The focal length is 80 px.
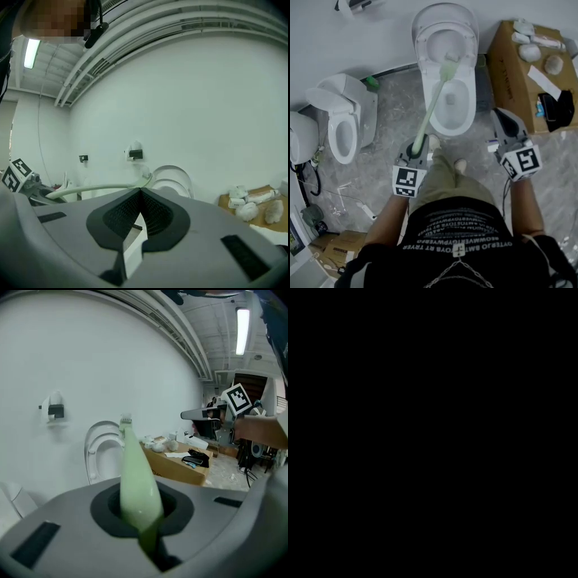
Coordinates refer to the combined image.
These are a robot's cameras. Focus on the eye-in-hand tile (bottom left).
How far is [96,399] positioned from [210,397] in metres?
4.87

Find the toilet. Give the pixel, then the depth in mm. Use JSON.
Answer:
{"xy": [99, 453], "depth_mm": 550}

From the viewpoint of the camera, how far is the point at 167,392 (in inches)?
49.92

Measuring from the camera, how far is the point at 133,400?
2.873ft

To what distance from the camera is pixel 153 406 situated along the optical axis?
1.12m

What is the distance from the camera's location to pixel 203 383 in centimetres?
309.6

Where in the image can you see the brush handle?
(136, 481)

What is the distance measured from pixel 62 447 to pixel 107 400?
0.55m

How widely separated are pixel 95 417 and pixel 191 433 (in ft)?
9.26

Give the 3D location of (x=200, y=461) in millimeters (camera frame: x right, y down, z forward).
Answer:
(476, 236, 640)

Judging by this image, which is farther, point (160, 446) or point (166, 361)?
point (166, 361)

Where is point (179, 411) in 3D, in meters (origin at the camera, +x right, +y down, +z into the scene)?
(0.754, -0.464, 1.698)

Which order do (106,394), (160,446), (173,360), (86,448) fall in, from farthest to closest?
(173,360) → (160,446) → (106,394) → (86,448)

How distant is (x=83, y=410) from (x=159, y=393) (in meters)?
0.99

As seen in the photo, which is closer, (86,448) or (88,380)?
(86,448)

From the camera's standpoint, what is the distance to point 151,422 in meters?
1.14

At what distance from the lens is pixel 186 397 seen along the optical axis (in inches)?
73.02

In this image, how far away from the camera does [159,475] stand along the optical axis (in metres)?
0.77

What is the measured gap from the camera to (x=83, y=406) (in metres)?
0.56
